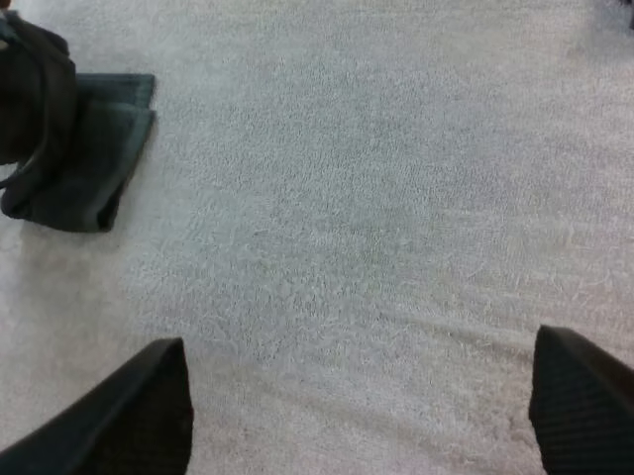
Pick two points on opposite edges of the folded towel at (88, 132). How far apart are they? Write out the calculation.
True size ≈ 16.0 cm
Endpoints: (50, 227), (112, 74)
Size in the image = √((112 − 50)² + (227 − 74)²) = 165 px
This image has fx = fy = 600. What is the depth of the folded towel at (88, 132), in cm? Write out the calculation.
Distance = focal length × true size / size in the image = 600 × 16.0 / 165 = 58.2 cm
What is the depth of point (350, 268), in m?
0.444
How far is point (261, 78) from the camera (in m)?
0.530
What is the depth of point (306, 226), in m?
0.469
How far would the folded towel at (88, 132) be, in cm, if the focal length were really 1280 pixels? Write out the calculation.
Distance = focal length × true size / size in the image = 1280 × 16.0 / 165 = 124.1 cm
